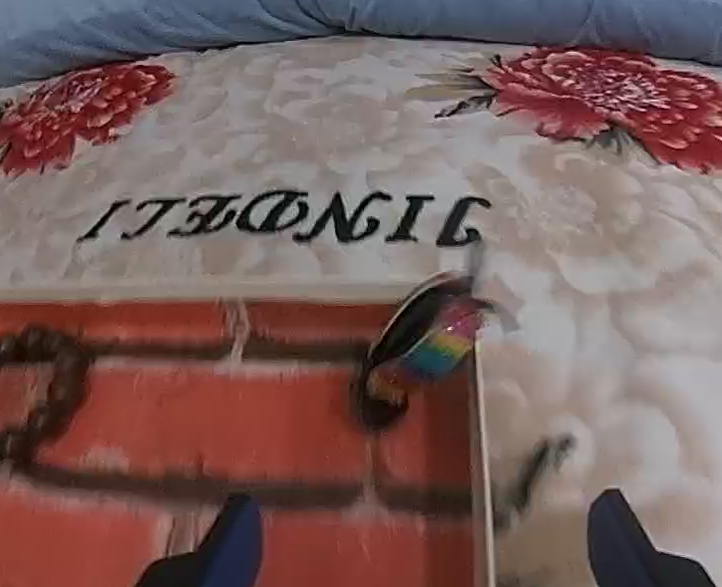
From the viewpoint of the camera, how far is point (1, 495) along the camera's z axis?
0.252m

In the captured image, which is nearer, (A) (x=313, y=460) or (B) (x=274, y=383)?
(A) (x=313, y=460)

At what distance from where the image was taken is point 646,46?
583mm

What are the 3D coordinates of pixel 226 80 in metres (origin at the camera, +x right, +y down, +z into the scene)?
(-0.143, -0.224, 0.609)

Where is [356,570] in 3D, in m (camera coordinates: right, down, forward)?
(-0.003, 0.106, 0.220)

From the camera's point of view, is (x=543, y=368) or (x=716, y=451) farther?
(x=543, y=368)

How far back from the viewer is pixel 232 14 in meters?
0.664

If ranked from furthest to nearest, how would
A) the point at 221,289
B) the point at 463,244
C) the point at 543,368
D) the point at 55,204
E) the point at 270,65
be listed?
1. the point at 270,65
2. the point at 55,204
3. the point at 463,244
4. the point at 221,289
5. the point at 543,368

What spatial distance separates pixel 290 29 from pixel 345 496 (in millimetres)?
585

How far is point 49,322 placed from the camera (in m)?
0.324

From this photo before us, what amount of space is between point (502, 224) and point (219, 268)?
176mm

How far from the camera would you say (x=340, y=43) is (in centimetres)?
66.0

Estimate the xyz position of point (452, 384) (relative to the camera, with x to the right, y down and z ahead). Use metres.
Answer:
(0.043, 0.042, 0.284)

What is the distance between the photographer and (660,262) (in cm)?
32.5

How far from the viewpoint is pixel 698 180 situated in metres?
0.395

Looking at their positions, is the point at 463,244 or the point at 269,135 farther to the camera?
the point at 269,135

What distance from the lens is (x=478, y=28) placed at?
0.619m

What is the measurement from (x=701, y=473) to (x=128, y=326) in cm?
30.1

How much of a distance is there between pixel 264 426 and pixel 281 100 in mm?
364

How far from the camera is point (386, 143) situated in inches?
18.22

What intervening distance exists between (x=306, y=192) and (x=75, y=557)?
276 mm

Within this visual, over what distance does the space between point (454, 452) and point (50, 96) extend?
66.5 centimetres

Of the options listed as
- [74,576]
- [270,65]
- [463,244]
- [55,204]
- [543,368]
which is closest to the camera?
[74,576]
